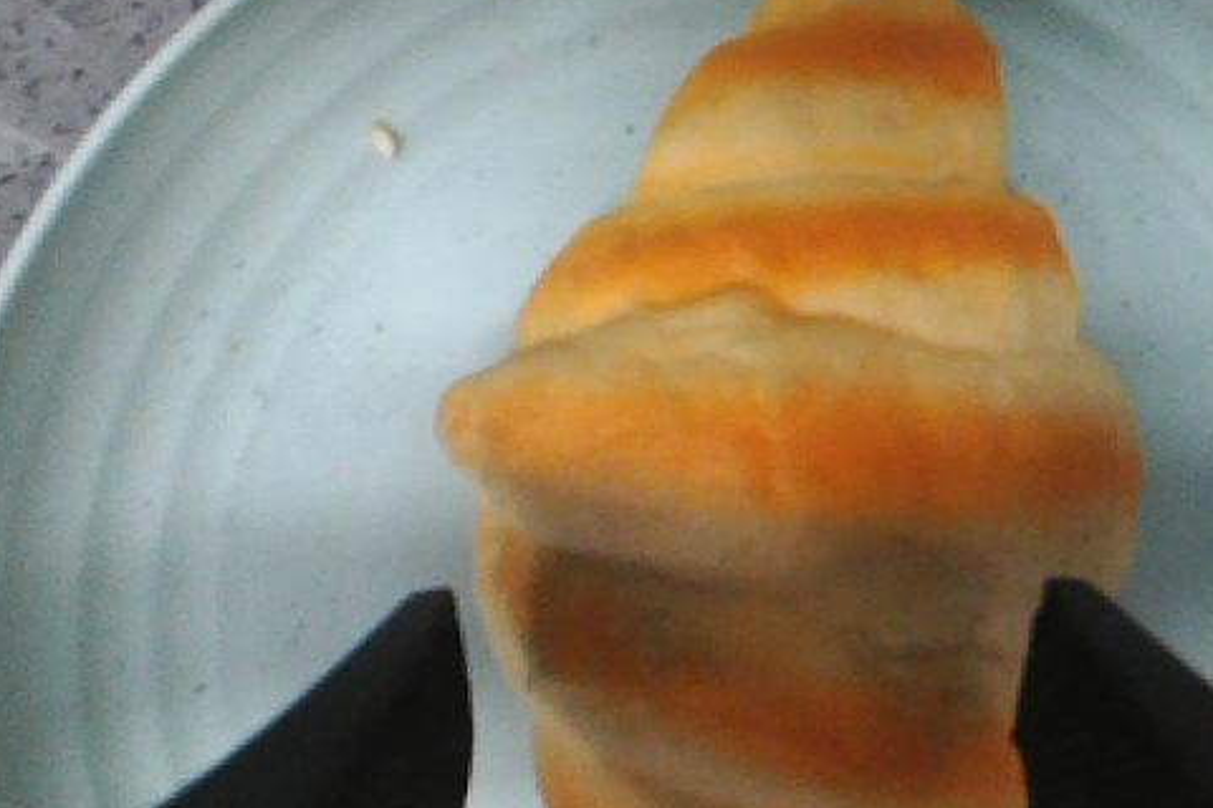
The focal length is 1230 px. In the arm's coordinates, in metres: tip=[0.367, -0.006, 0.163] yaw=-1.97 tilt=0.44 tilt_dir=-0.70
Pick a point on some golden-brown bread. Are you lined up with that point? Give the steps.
Golden-brown bread: at (797, 433)
Spot straight below the gripper: (758, 658)
Gap right in the image: about 0.004 m
Gap up in the image: about 0.023 m
Image right, in the arm's axes = (cos(yaw), sin(yaw)) = (cos(-1.97), sin(-1.97)) = (-0.389, -0.921)
Image up, in the arm's axes = (-sin(yaw), cos(yaw)) = (0.921, -0.389)
Move = gap right * image right + gap up * image up = 0.004 * (-0.389, -0.921) + 0.023 * (0.921, -0.389) = (0.020, -0.013) m
New position = tip + move = (0.367, -0.006) + (0.020, -0.013) = (0.387, -0.019) m
Length of the move = sqrt(0.020^2 + (-0.013)^2) = 0.024 m
Lined up (within 0.02 m)? 0.024 >= 0.02, so no
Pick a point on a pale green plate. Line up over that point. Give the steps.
Pale green plate: at (203, 483)
Spot straight below the gripper: (758, 658)
Gap right in the image: about -0.066 m
Gap up in the image: about 0.019 m
Image right, in the arm's axes = (cos(yaw), sin(yaw)) = (cos(-1.97), sin(-1.97)) = (-0.389, -0.921)
Image up, in the arm's axes = (-sin(yaw), cos(yaw)) = (0.921, -0.389)
Move = gap right * image right + gap up * image up = -0.066 * (-0.389, -0.921) + 0.019 * (0.921, -0.389) = (0.043, 0.053) m
New position = tip + move = (0.367, -0.006) + (0.043, 0.053) = (0.410, 0.047) m
Length of the move = sqrt(0.043^2 + 0.053^2) = 0.068 m
Lined up before the move (within 0.02 m)? 0.068 >= 0.02, so no
